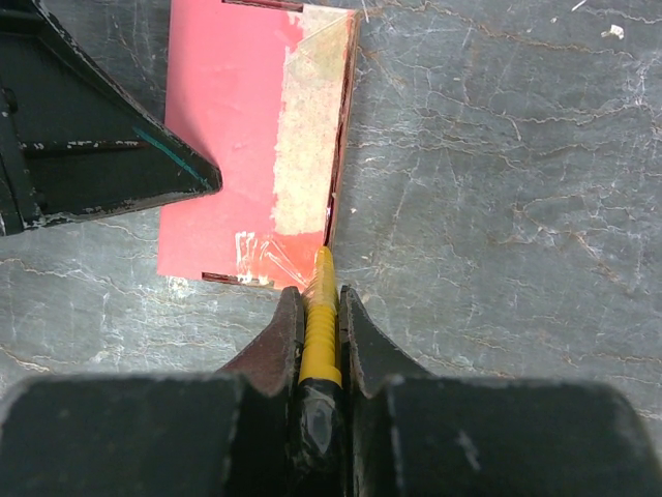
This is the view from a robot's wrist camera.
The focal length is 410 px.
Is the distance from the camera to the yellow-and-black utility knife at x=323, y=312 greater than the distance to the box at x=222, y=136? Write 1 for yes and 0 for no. 0
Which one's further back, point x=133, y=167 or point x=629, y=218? Point x=629, y=218
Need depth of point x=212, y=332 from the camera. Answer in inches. 8.9 inches
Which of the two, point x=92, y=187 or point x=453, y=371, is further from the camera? Point x=453, y=371
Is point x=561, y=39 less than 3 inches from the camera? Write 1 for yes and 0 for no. 0
